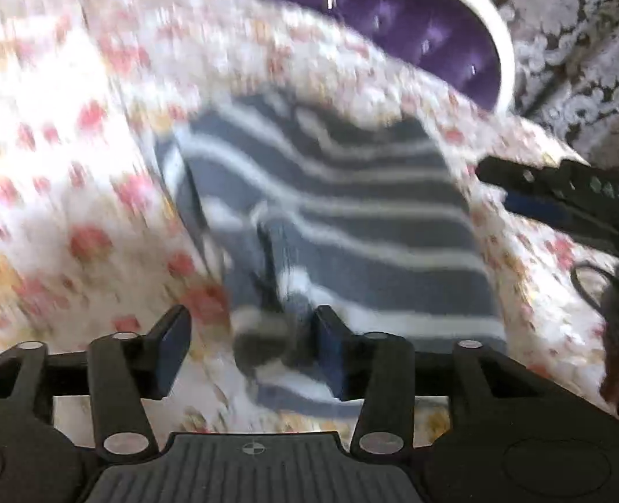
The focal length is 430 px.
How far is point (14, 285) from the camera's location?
0.568ft

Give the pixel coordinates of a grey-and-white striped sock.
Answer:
(345, 224)

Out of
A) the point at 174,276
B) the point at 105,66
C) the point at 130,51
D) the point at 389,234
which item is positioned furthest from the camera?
the point at 130,51

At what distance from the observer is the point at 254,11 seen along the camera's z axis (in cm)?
53.9

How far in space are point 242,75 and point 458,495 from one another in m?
0.372

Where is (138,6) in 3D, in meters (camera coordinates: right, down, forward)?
(-0.185, -0.274, 0.400)

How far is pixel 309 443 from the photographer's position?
6.5cm

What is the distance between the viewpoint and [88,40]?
11.58 inches

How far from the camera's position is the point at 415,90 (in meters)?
0.582

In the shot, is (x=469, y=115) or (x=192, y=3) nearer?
(x=192, y=3)

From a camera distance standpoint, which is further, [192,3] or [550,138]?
[550,138]

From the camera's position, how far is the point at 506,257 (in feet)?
1.204

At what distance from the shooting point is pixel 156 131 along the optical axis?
0.267m

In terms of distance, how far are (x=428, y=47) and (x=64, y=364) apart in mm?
726

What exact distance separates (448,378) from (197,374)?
122 mm

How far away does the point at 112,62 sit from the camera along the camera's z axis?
0.287m

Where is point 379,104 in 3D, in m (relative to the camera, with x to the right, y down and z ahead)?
(0.083, -0.166, 0.472)

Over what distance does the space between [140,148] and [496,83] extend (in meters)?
0.698
